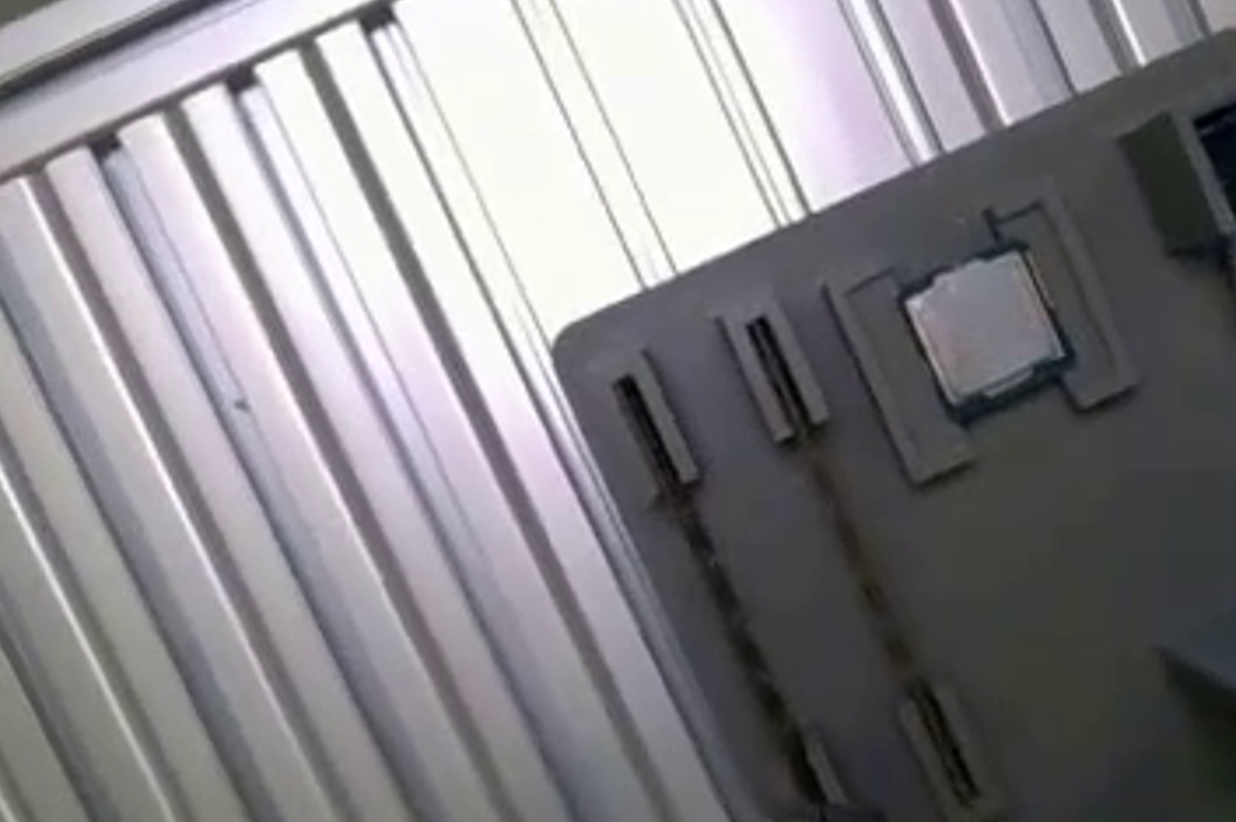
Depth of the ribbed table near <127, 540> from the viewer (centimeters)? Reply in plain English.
The camera is separated from the ribbed table near <127, 540> by 36.7 centimeters.
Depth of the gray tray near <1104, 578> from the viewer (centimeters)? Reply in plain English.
The camera is separated from the gray tray near <1104, 578> by 36.5 centimeters.
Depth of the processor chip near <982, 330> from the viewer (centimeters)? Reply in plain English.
The camera is separated from the processor chip near <982, 330> by 34.9 centimeters.
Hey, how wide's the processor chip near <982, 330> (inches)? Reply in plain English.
A grasp on the processor chip near <982, 330> requires a jaw opening of about 1.3 inches.
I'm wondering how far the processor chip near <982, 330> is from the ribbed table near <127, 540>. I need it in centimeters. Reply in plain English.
The actual distance between the ribbed table near <127, 540> and the processor chip near <982, 330> is close to 23.1 centimeters.
